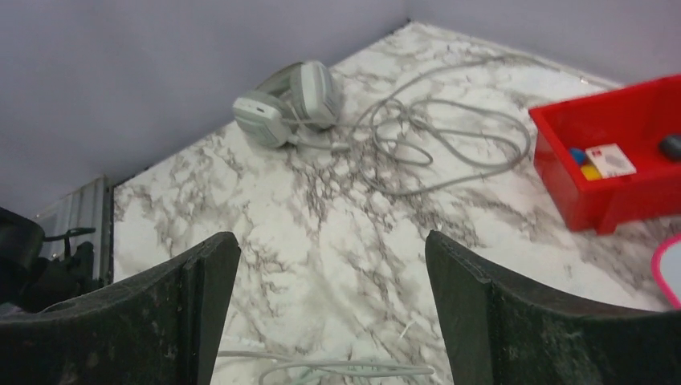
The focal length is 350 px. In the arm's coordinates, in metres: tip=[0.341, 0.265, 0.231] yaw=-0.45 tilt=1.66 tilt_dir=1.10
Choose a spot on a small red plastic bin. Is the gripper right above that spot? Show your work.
Small red plastic bin: at (627, 116)
Going straight down, the gripper lands: below the picture
Gap right in the picture ≈ 0.274 m
Gap up in the picture ≈ 0.219 m
Picture right, in the arm's axes = (cos(yaw), sin(yaw)) = (cos(-0.45), sin(-0.45)) = (0.900, -0.435)
Picture up, in the arm's axes = (-sin(yaw), cos(yaw)) = (0.435, 0.900)
Move = gap right × picture right + gap up × picture up = 0.274 × (0.900, -0.435) + 0.219 × (0.435, 0.900) = (0.342, 0.078) m
Target = tip + move = (0.341, 0.265) + (0.342, 0.078) = (0.683, 0.343) m
Length of the move = √(0.342² + 0.078²) = 0.351 m
Lined up (within 0.02 m)? 0.351 ≥ 0.02, so no
